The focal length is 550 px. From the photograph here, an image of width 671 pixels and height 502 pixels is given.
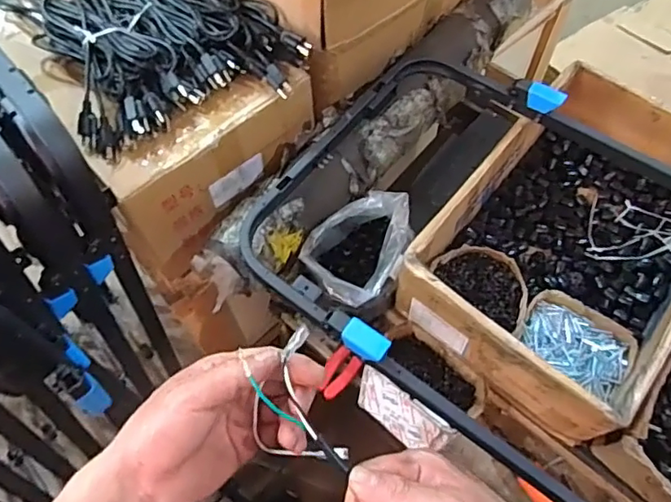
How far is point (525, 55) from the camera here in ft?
4.947

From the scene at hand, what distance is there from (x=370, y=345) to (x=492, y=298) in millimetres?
303

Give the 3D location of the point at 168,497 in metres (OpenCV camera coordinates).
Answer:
(-0.117, 0.171, 0.412)

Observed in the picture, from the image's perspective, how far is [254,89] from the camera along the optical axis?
828 mm

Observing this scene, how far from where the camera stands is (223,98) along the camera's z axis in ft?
2.714

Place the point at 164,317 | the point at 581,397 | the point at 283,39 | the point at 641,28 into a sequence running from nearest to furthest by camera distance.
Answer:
the point at 581,397, the point at 283,39, the point at 164,317, the point at 641,28

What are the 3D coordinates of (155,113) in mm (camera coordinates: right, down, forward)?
(-253, -195, 761)

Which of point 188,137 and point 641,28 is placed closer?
point 188,137

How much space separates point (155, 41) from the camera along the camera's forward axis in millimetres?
824

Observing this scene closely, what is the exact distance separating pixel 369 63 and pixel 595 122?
43.2 cm

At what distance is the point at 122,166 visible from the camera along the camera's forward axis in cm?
76.2

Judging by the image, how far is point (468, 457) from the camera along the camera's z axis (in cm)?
85.1

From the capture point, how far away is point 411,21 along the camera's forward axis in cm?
93.1

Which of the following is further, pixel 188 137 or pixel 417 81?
pixel 417 81

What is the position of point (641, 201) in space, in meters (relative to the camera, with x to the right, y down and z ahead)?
(0.560, -0.092, 0.975)

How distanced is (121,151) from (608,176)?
85.2cm

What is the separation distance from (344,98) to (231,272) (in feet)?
1.189

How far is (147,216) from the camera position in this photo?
0.791 m

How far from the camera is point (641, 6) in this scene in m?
2.187

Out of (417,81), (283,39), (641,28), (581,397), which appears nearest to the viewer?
(581,397)

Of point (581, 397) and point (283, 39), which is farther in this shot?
point (283, 39)

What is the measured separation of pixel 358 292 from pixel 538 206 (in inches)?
15.76

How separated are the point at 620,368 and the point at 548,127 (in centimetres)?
47.2
